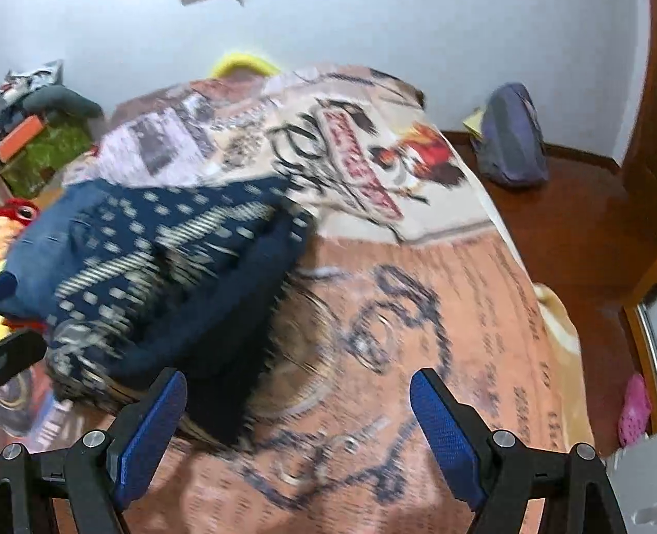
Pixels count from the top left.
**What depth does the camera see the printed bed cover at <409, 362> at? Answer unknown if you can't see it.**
It's about 10.0 inches away.

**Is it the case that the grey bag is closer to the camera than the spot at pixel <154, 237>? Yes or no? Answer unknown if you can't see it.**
No

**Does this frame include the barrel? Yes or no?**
No

